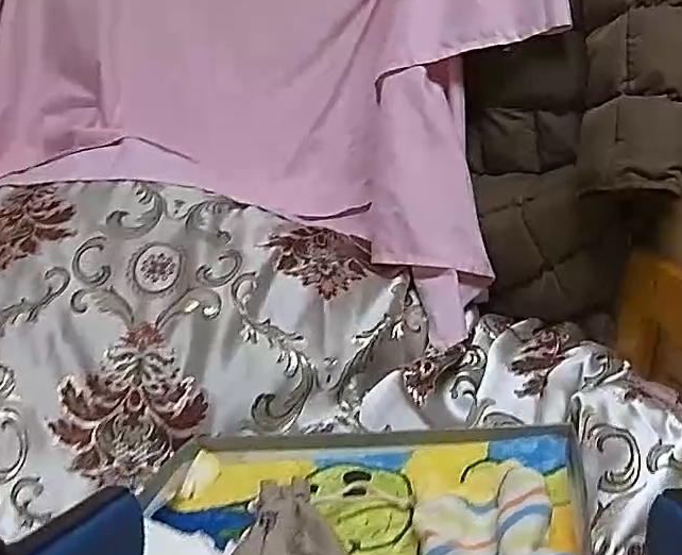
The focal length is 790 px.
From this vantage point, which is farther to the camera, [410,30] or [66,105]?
[66,105]

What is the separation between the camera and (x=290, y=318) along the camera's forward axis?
795mm

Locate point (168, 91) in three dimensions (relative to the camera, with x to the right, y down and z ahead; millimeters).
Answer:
(-259, -276, 1138)

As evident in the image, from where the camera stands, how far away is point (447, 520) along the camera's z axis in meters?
0.533

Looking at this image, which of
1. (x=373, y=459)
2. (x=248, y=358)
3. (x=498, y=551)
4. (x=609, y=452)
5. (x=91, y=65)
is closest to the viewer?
(x=498, y=551)

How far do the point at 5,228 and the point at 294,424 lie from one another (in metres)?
0.414

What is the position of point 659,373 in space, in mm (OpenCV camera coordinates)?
(316, 95, 737)

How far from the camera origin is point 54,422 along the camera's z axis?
0.717 metres

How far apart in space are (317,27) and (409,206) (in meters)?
0.423

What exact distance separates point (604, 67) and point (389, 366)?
1.244 feet

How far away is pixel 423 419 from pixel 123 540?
2.086 ft

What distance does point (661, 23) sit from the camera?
0.694m

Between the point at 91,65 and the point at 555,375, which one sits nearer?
the point at 555,375

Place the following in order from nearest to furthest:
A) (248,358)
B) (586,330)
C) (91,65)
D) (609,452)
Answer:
1. (609,452)
2. (248,358)
3. (586,330)
4. (91,65)

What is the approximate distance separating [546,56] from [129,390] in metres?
0.576

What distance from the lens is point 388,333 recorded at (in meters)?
0.817

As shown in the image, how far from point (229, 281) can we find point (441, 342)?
0.771 feet

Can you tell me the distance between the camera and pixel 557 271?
0.846 meters

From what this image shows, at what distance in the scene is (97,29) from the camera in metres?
1.114

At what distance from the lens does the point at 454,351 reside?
32.61 inches

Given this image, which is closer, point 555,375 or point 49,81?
point 555,375

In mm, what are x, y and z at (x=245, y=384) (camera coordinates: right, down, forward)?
(-92, 102, 753)

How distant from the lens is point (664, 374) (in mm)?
723
